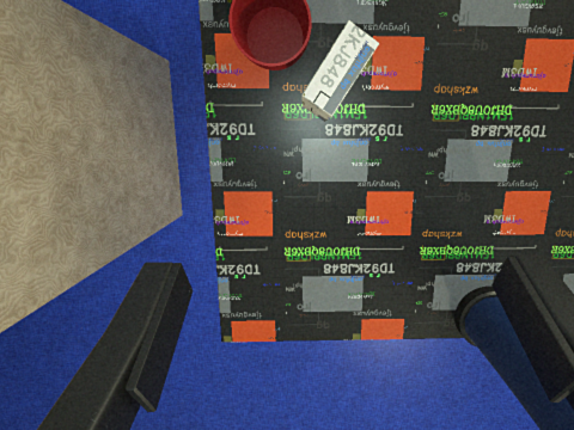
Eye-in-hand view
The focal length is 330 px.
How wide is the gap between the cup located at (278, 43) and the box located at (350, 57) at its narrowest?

~27 mm.

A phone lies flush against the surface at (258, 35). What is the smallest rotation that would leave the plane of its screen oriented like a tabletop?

~0°.

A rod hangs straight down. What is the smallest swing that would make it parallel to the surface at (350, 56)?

~90°.

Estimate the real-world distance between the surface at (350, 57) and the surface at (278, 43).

~138 mm.

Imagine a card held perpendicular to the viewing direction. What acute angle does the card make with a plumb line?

~76°.

